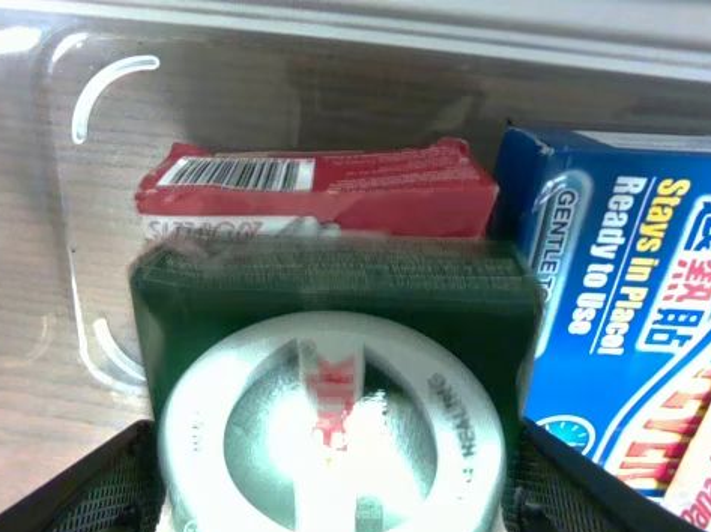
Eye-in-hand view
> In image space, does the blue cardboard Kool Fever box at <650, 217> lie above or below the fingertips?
above
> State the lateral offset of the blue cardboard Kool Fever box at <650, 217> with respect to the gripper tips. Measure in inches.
right: 2.5
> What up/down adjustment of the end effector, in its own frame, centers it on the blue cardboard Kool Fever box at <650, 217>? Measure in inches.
up: 1.6
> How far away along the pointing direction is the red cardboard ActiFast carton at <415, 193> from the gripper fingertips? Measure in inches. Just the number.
0.6
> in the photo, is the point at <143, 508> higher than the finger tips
no
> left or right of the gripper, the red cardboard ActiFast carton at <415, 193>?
right
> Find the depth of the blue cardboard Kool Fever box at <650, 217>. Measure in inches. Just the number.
3.6
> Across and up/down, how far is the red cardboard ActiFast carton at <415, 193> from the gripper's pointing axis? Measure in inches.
right: 0.7; up: 1.8
